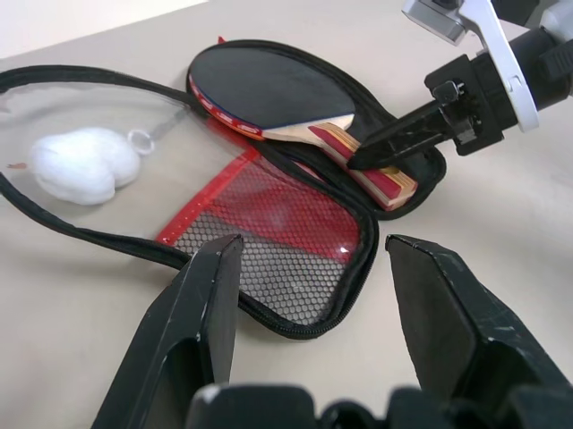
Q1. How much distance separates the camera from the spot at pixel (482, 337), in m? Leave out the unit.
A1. 0.060

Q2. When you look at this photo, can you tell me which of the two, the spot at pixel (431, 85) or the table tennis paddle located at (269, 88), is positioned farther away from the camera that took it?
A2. table tennis paddle located at (269, 88)

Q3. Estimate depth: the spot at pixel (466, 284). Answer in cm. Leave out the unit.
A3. 7.0

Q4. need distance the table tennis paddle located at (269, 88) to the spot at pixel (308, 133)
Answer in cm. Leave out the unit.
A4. 6.7

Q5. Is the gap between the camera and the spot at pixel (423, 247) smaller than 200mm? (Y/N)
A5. Y.

